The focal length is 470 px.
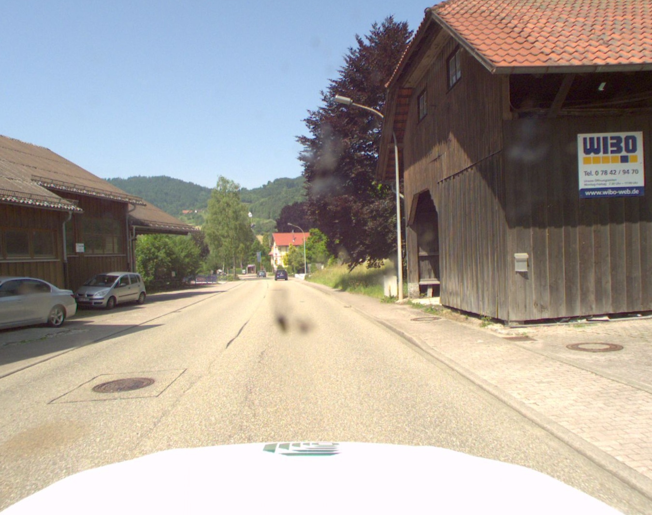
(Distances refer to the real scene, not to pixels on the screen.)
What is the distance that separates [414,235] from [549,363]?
1101cm

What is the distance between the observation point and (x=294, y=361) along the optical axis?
7.57 metres

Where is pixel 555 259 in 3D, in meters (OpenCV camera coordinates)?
(4.52, 0.04, 9.68)

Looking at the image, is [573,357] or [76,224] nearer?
[573,357]

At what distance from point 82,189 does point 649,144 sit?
20913 mm

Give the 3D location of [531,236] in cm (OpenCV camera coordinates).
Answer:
(405, -41, 965)

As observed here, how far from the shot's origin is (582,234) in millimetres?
9718

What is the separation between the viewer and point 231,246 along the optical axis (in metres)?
75.5

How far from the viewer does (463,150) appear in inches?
464

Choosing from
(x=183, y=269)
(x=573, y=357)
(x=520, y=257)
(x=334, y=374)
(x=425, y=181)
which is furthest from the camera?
(x=183, y=269)

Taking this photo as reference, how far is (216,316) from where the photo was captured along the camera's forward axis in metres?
15.2

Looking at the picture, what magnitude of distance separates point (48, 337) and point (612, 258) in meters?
12.7

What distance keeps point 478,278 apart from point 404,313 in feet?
11.9

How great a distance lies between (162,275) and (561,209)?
44063 millimetres

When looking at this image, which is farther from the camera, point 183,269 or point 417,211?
point 183,269

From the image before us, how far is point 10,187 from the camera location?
1526 centimetres

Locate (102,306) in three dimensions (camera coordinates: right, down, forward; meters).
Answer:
(-9.48, 2.03, 19.17)

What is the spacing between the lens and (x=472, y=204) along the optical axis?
11.3 metres

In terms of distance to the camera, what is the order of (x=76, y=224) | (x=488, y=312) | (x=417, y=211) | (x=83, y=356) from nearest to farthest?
1. (x=83, y=356)
2. (x=488, y=312)
3. (x=417, y=211)
4. (x=76, y=224)

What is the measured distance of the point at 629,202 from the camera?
31.9 feet

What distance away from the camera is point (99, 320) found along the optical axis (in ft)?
48.5

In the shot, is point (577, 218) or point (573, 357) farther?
point (577, 218)

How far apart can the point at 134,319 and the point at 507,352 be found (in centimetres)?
1200
